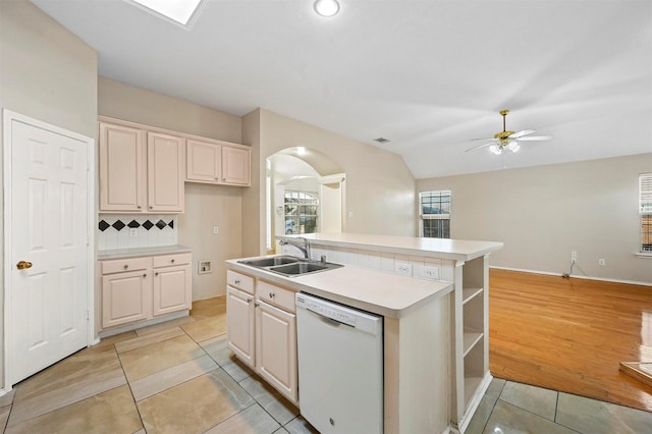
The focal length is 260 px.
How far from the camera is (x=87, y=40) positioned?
94.0 inches

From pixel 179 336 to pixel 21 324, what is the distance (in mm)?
1156

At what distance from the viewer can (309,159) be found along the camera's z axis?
5.12 m

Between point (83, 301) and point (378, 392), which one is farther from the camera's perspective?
point (83, 301)

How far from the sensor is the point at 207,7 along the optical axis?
1969 millimetres

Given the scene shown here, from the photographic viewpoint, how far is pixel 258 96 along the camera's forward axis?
3.42m

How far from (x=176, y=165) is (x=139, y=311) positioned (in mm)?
1733

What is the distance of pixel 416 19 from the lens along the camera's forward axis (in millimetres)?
2078

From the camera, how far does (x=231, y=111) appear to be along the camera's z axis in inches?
155

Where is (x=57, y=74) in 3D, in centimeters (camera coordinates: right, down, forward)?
(-229, -121, 221)

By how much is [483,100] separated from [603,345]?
9.89 ft

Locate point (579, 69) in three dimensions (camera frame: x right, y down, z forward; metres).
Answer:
(2.60, -1.51, 2.67)

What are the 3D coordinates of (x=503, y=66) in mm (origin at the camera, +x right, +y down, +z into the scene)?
(1824, -1542, 2670)

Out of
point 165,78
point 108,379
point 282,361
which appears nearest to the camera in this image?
point 282,361

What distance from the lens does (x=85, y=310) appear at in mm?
2430

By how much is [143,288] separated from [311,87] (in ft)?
9.86

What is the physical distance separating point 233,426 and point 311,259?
1244 mm

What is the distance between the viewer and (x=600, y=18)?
2.00m

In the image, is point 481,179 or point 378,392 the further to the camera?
point 481,179

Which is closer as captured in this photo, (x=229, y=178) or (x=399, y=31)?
(x=399, y=31)

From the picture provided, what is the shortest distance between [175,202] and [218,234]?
0.85 meters

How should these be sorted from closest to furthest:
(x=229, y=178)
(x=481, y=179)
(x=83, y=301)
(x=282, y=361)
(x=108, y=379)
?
(x=282, y=361) < (x=108, y=379) < (x=83, y=301) < (x=229, y=178) < (x=481, y=179)

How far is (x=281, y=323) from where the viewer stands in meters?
1.67
